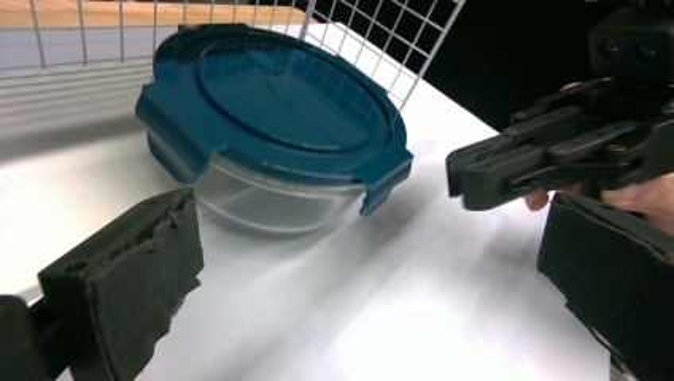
**How far into the scene is the surface at (x=204, y=329), counting from the camera? I need it in millimetres. No need to be exact. Answer in a sentence.**
The depth of the surface at (x=204, y=329) is 172 mm.

**Please report the distance between the lens and the surface at (x=201, y=57). I need it in millimetres. No need to be exact. Answer in a sentence.**
The photo places the surface at (x=201, y=57) at a depth of 190 mm.

**Less than 100 mm between the lens and the surface at (x=96, y=188)? (Y/N)**
N.

**the depth at the surface at (x=175, y=89)? I need it in millimetres. No need to be exact. Answer in a sentence.**
Seen from the camera, the surface at (x=175, y=89) lies at a depth of 166 mm.

**Quick one: the surface at (x=26, y=151) or the surface at (x=37, y=42), which is farther out from the camera? Answer in a sentence.**
Seen from the camera, of the surface at (x=37, y=42) and the surface at (x=26, y=151) the further one is the surface at (x=37, y=42).

**At what distance from the camera does the surface at (x=437, y=321) appear? I need it in millimetres. No need to be exact. Answer in a sentence.**
From the viewpoint of this photo, the surface at (x=437, y=321) is 229 mm away.

**Tell me how far it is between the surface at (x=175, y=89) and the surface at (x=37, y=42). I need it in millimetres. No need to be exact. Reply in plain English.**
Straight-line distance, the surface at (x=175, y=89) to the surface at (x=37, y=42): 150 mm.

